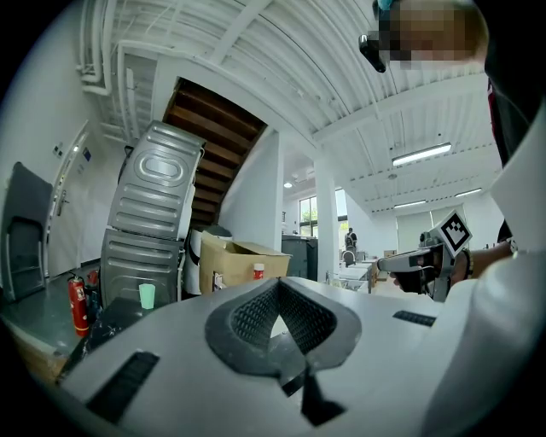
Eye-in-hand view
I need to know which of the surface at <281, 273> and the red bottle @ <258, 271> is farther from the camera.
surface at <281, 273>
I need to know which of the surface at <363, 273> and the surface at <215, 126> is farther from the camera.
surface at <363, 273>
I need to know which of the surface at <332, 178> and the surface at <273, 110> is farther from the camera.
surface at <332, 178>
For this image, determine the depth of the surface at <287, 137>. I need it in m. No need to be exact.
1.7
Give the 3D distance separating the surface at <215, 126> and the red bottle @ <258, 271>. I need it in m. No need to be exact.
1.8
